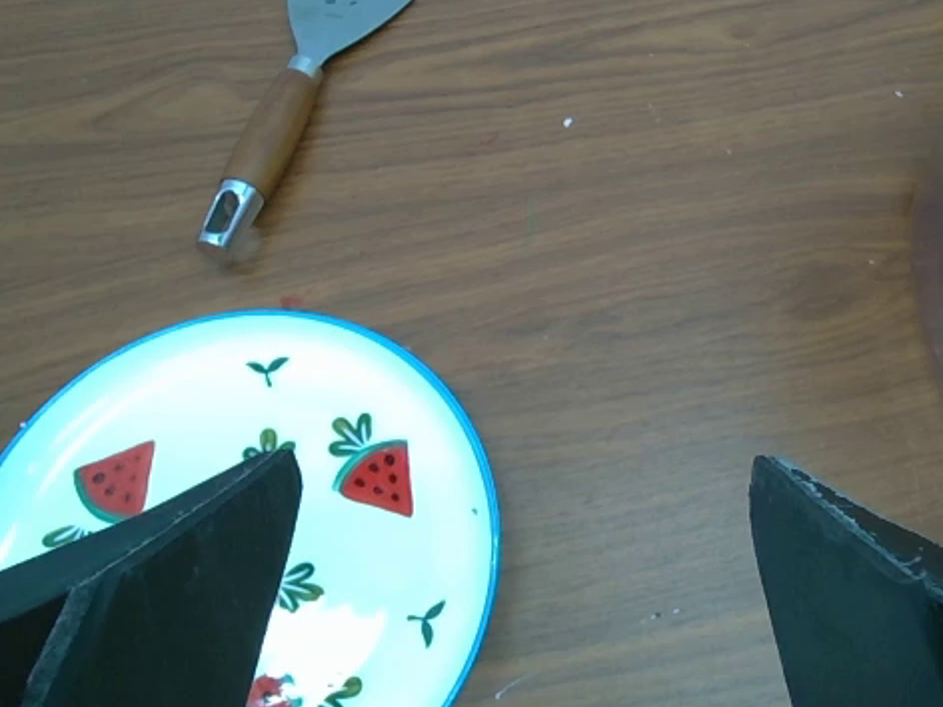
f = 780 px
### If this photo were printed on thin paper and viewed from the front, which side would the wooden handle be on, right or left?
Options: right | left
left

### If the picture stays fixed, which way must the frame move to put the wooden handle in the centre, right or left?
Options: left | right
left

